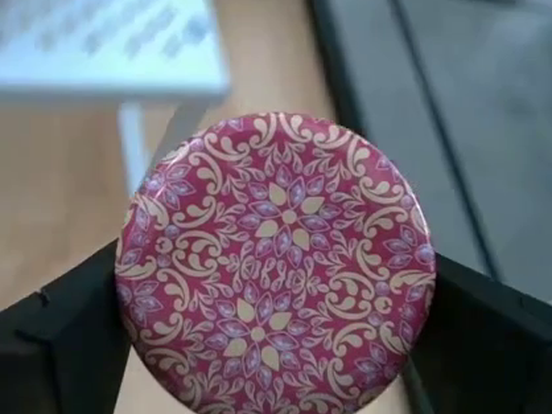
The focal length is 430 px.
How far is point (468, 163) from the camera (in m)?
1.88
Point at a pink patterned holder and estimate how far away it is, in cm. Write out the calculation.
Pixel: (275, 266)
Edges: (116, 269), (433, 269)
Apparent span = 433 - 116 = 317 px
Real span ≈ 6.1 cm
Distance = focal length · real span / apparent span = 430 · 6.1 / 317 = 8.3 cm
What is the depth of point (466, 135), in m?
1.95
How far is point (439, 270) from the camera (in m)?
0.08
